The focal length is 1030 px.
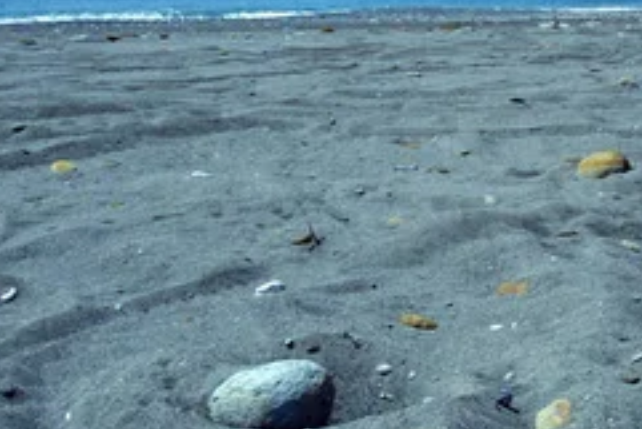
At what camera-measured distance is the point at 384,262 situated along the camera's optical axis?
3.96 m

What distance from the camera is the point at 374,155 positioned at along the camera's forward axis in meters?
5.39

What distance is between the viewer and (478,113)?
246 inches

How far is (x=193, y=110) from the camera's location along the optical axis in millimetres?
6444

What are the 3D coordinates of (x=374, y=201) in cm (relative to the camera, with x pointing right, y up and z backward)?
(24, 6, -461)

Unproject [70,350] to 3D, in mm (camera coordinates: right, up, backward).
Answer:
(-760, -410, -3385)

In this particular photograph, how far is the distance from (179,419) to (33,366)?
619 mm

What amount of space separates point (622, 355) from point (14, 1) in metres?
15.7

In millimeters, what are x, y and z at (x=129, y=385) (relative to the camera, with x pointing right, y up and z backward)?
(-534, -477, -3103)

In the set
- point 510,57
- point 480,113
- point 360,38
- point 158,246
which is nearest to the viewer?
point 158,246

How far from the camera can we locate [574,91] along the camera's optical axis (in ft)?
22.1

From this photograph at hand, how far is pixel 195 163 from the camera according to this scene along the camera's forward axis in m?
5.34

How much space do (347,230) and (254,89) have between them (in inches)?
125

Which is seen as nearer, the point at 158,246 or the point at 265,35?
the point at 158,246

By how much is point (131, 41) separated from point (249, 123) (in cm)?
522

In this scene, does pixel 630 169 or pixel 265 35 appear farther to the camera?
pixel 265 35

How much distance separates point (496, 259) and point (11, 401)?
1.73 metres

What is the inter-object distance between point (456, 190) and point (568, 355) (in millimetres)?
1703

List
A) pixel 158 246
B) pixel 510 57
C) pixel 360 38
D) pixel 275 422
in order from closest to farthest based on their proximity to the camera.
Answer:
pixel 275 422
pixel 158 246
pixel 510 57
pixel 360 38

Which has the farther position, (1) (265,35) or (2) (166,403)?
(1) (265,35)

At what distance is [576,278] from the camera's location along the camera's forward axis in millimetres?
3579

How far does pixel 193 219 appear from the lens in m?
4.42

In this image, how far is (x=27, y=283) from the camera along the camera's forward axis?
153 inches
